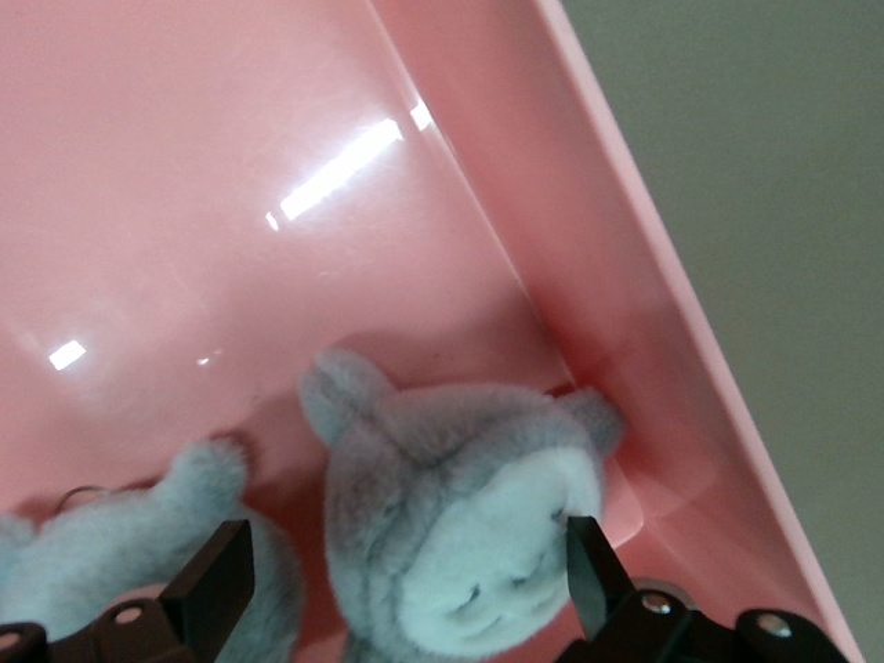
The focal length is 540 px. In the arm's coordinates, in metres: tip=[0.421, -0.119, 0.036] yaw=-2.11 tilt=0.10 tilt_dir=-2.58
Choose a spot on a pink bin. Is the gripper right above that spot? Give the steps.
Pink bin: at (250, 185)
Where the gripper would land: (409, 528)
Gap right in the image ~ -0.051 m
Gap up in the image ~ 0.106 m
Image right, in the arm's axes = (cos(yaw), sin(yaw)) = (cos(-2.11), sin(-2.11)) = (-0.513, -0.858)
Image up, in the arm's axes = (-sin(yaw), cos(yaw)) = (0.858, -0.513)
Move = gap right * image right + gap up * image up = -0.051 * (-0.513, -0.858) + 0.106 * (0.858, -0.513) = (0.117, -0.011) m
New position = tip + move = (0.421, -0.119) + (0.117, -0.011) = (0.538, -0.130) m
Distance to move = sqrt(0.117**2 + (-0.011)**2) = 0.118 m
Lined up (within 0.02 m)? 0.118 >= 0.02, so no
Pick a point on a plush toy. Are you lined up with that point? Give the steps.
Plush toy: at (456, 484)
Where the gripper would land: (409, 528)
Gap right in the image ~ 0.011 m
Gap up in the image ~ 0.024 m
Image right, in the arm's axes = (cos(yaw), sin(yaw)) = (cos(-2.11), sin(-2.11)) = (-0.513, -0.858)
Image up, in the arm's axes = (-sin(yaw), cos(yaw)) = (0.858, -0.513)
Move = gap right * image right + gap up * image up = 0.011 * (-0.513, -0.858) + 0.024 * (0.858, -0.513) = (0.015, -0.022) m
New position = tip + move = (0.421, -0.119) + (0.015, -0.022) = (0.436, -0.141) m
Distance to move = sqrt(0.015**2 + (-0.022)**2) = 0.027 m
Lined up (within 0.02 m)? 0.027 >= 0.02, so no
